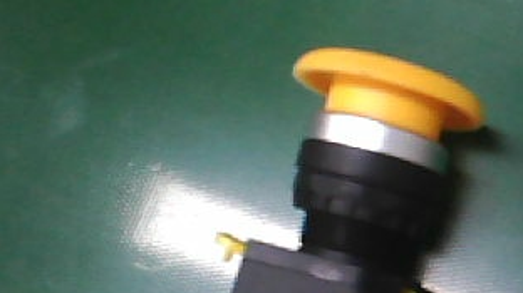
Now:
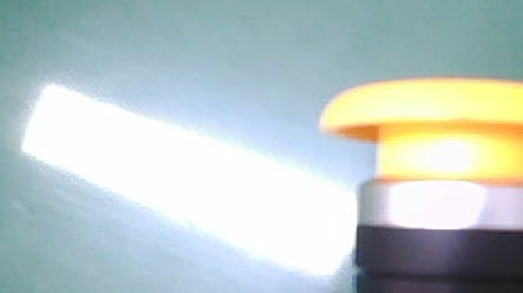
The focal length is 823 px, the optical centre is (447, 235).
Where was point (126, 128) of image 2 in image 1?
hidden
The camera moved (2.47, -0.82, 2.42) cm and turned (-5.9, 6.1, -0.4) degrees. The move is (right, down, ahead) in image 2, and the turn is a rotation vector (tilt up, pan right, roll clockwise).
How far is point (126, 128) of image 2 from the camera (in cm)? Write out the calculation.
Match in image 1: hidden, so can't triangulate
Depth by eye: about 15.5 cm
